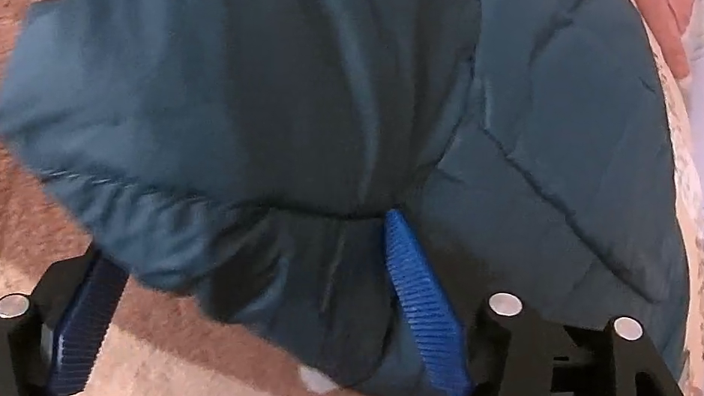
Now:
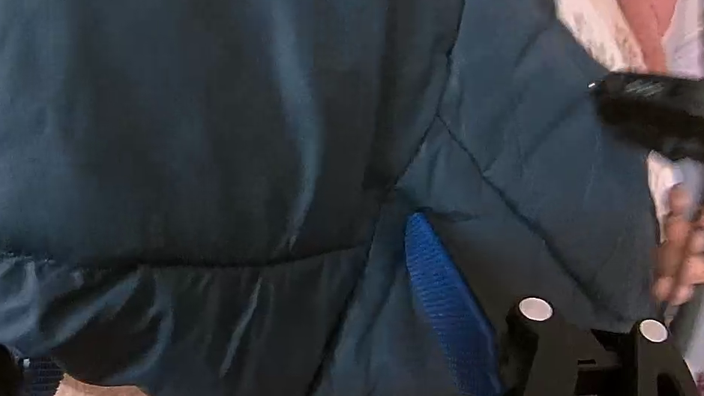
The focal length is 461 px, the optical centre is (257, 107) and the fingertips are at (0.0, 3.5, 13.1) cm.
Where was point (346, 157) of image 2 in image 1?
[395, 140]
